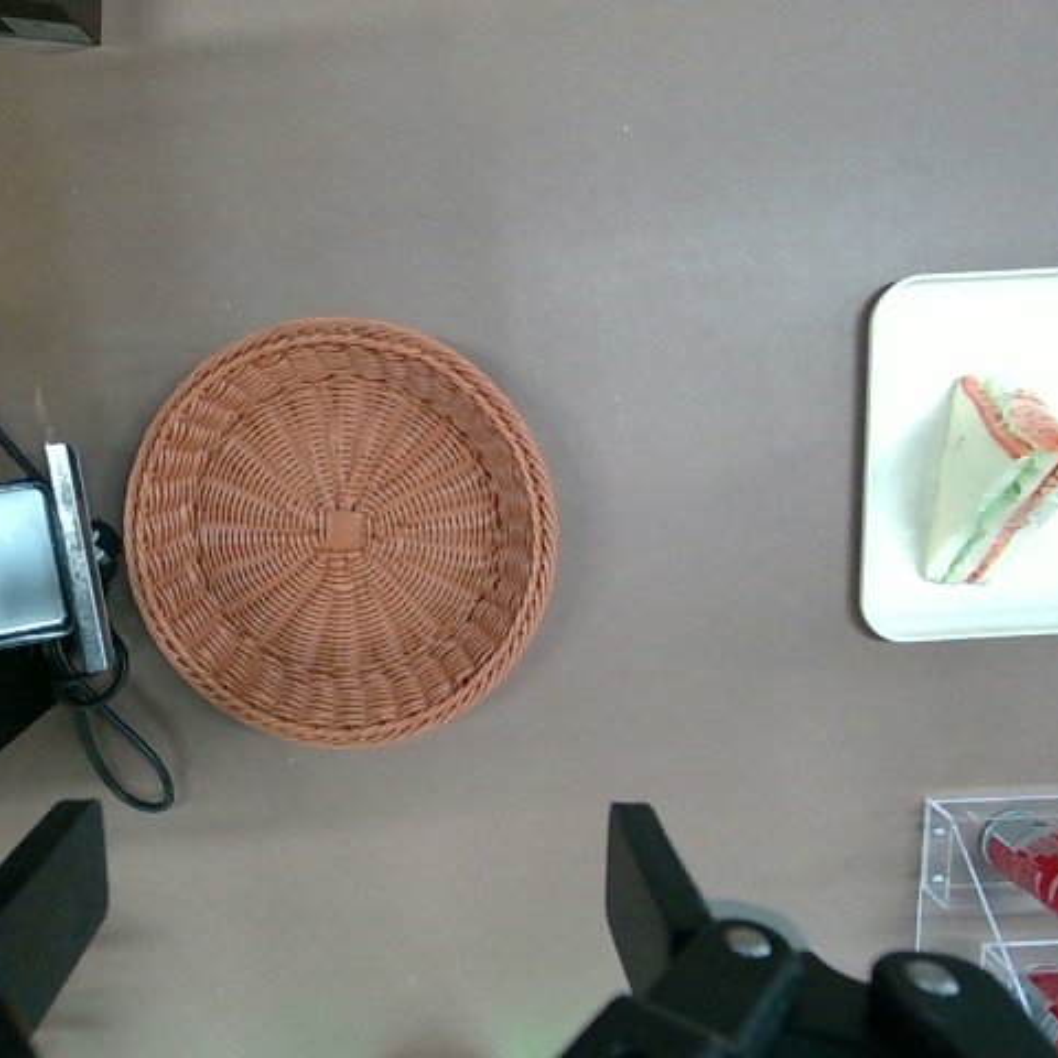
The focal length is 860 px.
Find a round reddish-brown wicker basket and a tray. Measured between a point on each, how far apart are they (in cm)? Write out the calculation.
Round reddish-brown wicker basket: at (344, 516), depth ~ 61.1 cm
Tray: at (1045, 329), depth ~ 60.2 cm
Gap across the image ~ 51.5 cm
Depth gap = 61.1 - 60.2 = 0.9 cm
Distance = sqrt(gap across the image**2 + depth gap**2) = sqrt(51.5**2 + 0.9**2) = 51.5 cm
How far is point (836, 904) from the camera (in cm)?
68.0
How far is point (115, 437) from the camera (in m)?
0.618
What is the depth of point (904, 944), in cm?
68.6
